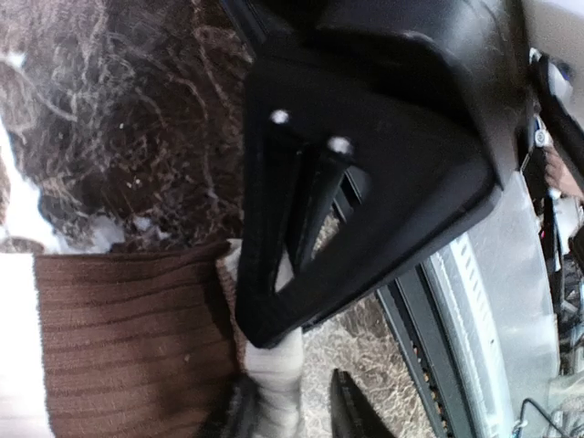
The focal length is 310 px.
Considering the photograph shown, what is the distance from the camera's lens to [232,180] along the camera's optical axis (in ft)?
0.375

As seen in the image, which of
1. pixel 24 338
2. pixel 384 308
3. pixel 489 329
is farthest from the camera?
pixel 489 329

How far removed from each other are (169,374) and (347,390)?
53 millimetres

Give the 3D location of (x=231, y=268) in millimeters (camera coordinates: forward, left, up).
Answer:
(100, 17, -16)

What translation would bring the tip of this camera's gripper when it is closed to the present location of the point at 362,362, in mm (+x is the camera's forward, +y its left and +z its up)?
(39, -34, -11)

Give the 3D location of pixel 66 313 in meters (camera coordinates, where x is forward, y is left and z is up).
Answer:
(0.069, 0.060, -0.025)

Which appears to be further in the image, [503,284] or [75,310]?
[503,284]

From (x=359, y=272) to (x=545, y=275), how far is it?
2.105 ft

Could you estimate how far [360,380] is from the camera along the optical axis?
0.421 ft

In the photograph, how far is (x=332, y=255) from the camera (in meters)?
0.064

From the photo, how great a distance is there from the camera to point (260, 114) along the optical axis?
73mm

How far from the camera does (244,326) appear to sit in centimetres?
9.1

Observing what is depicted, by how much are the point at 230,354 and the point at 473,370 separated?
200mm

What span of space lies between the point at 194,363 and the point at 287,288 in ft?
0.137

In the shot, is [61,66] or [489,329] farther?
[489,329]

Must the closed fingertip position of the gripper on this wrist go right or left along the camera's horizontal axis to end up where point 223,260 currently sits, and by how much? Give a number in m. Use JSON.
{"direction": "left", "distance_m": 0.022}

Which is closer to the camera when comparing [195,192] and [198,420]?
[198,420]

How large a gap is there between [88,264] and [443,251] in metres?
0.196

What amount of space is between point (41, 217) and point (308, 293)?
0.258ft

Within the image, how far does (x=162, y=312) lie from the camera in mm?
87

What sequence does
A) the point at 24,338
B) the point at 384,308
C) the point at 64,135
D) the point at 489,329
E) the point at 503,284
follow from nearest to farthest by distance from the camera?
the point at 24,338 < the point at 64,135 < the point at 384,308 < the point at 489,329 < the point at 503,284

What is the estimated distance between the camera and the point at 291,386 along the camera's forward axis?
91 mm

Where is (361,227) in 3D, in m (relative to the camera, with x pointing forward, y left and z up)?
(0.057, -0.014, -0.001)

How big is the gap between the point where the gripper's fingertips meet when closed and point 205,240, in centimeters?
5.6

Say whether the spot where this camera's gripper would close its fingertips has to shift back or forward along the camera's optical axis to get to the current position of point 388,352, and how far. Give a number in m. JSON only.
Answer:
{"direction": "forward", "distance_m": 0.051}

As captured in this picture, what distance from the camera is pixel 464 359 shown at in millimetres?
185

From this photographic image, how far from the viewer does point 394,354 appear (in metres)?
0.146
